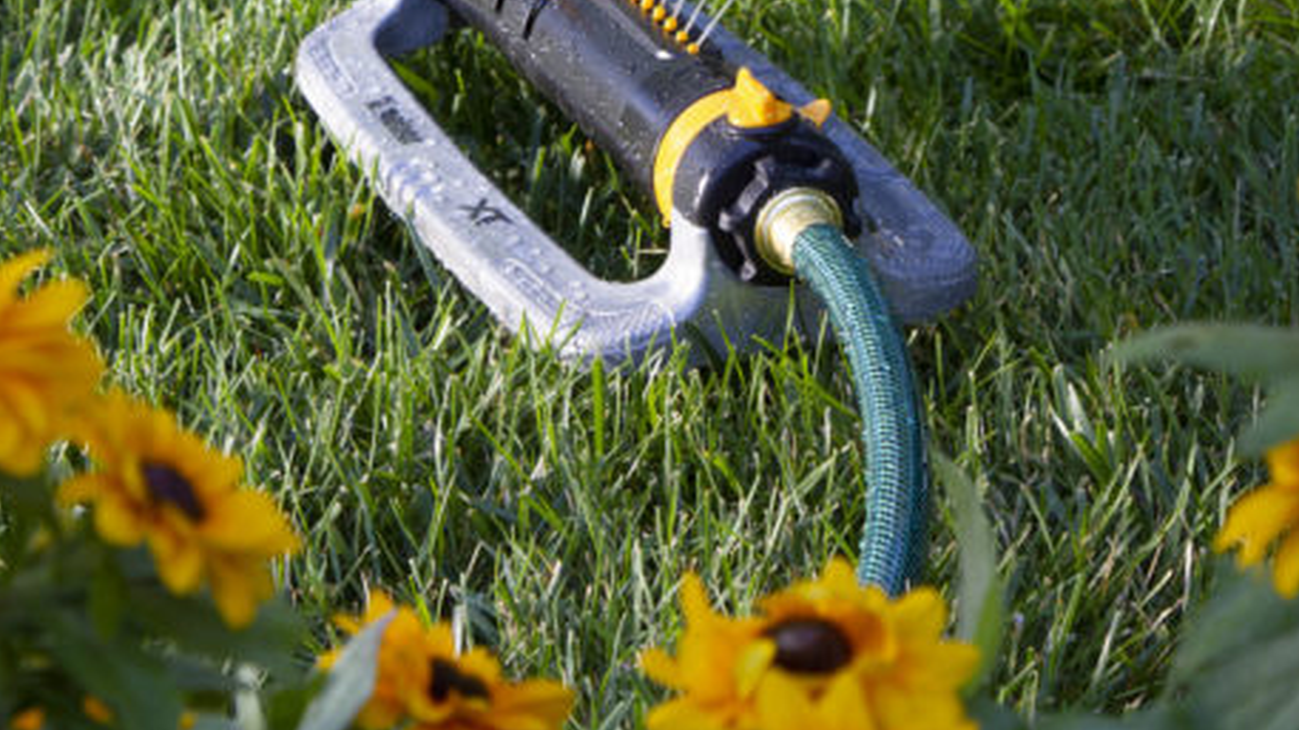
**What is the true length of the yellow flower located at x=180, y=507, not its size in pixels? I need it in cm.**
7.4 cm

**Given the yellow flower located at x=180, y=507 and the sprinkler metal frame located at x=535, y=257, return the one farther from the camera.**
The sprinkler metal frame

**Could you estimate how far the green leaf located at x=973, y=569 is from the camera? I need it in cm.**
95.4 cm

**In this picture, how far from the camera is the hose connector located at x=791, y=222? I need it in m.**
1.391 m

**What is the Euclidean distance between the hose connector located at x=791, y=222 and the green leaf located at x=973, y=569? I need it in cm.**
44.6 cm

